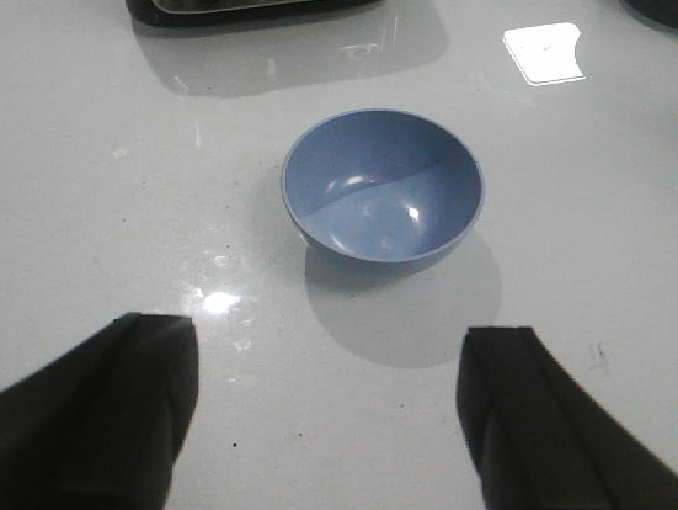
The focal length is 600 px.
distance from camera to the spot at (599, 16)? Answer in a sentence.
The picture puts the spot at (599, 16) at a depth of 592 millimetres.

What's the z-distance of the spot at (259, 27) from the camera? Answer in a sentence.
The camera is separated from the spot at (259, 27) by 582 millimetres.

Judging by depth only, is the spot at (368, 484) nearer to the viewer than the spot at (211, 267)?
yep

Let me check the distance from the spot at (259, 27) to the spot at (565, 312). Answer in a sentence.
The vector from the spot at (259, 27) to the spot at (565, 312) has a length of 389 millimetres.

Range to the spot at (206, 389)? Answer in a sentence.
The camera is separated from the spot at (206, 389) by 373 millimetres.

